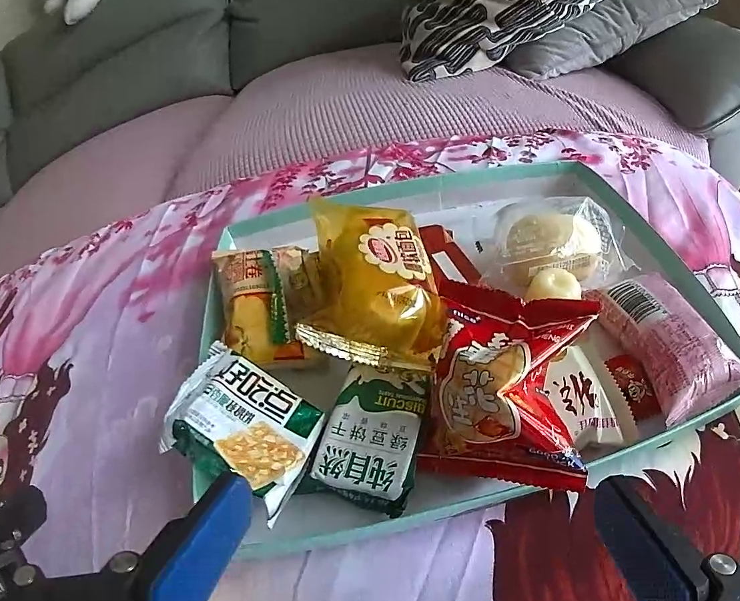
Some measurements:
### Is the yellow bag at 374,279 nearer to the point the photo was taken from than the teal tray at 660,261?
Yes.

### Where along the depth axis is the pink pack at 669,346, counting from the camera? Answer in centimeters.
It's roughly 15.5 cm from the lens.

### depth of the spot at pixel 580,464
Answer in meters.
Roughly 0.127 m.

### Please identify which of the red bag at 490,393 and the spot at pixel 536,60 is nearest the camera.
It looks like the red bag at 490,393 is nearer.

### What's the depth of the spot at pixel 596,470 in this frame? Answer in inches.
6.2 in or so.

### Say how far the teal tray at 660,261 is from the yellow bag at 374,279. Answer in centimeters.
Looks like 19.5 cm.

